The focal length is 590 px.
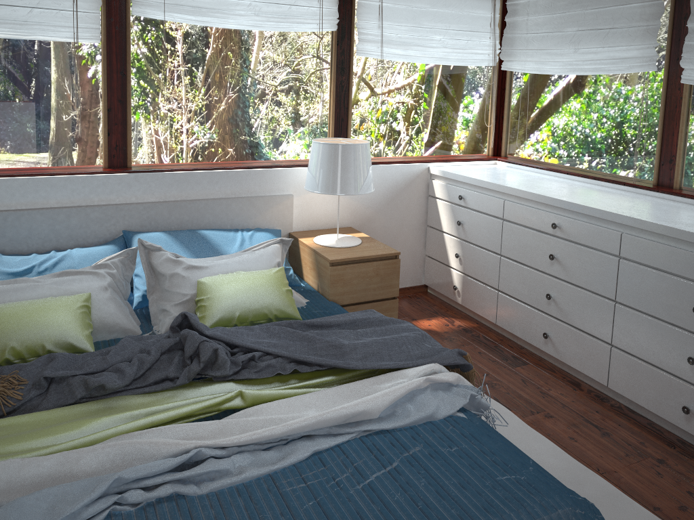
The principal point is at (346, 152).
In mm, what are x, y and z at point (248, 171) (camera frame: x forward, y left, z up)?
(3466, 578, -111)

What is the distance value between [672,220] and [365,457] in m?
1.71

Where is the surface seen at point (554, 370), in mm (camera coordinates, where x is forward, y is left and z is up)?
(3034, -1062, -1119)

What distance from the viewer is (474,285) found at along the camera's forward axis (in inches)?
143

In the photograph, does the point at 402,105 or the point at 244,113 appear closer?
the point at 244,113

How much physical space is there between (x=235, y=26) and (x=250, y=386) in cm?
209

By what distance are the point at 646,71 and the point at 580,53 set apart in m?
0.45

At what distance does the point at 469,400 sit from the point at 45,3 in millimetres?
2710

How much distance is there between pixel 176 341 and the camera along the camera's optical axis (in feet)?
7.08

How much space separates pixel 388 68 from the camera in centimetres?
396

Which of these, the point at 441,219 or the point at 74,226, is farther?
the point at 441,219

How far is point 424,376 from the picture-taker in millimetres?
2056

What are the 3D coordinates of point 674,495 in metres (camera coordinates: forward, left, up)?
(2.12, -1.17, -1.23)

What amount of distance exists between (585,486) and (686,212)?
4.44 feet

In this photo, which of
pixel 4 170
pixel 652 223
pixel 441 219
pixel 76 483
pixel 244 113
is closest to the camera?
pixel 76 483

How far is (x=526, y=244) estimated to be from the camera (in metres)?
3.22

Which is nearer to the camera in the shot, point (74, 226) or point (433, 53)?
point (74, 226)

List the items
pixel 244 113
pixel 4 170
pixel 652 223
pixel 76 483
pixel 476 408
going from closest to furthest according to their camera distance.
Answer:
pixel 76 483
pixel 476 408
pixel 652 223
pixel 4 170
pixel 244 113

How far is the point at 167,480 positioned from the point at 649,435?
200 centimetres

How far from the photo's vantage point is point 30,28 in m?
2.96

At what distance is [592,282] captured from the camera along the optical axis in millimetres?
2833

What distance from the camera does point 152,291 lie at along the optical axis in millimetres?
2772

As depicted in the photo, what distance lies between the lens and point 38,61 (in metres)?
3.04
